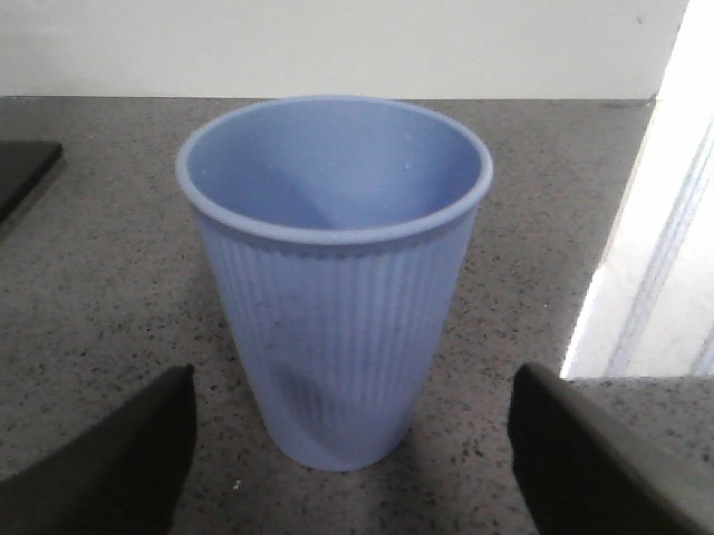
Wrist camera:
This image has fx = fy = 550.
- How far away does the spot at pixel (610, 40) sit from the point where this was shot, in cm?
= 44.1
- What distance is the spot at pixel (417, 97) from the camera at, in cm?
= 46.7
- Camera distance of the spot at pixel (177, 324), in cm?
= 24.4
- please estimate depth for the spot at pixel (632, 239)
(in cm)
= 31.0
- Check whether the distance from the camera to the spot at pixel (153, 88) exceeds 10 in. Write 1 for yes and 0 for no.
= 1
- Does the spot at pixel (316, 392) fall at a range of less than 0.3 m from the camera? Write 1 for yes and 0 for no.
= 1
